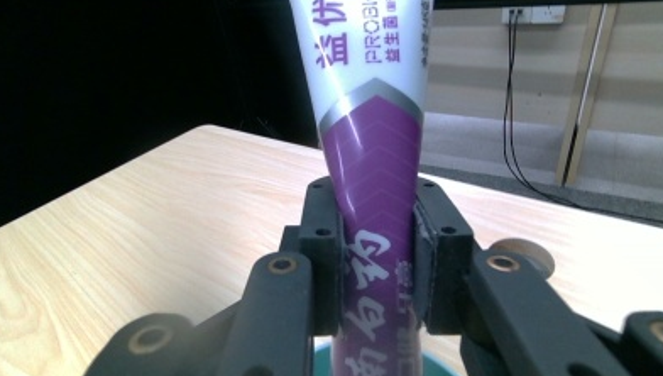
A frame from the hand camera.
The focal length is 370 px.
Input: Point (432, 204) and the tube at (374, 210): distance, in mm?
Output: Approx. 15 mm.
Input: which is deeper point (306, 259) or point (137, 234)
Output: Point (137, 234).
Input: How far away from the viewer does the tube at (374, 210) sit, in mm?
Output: Approx. 83 mm.
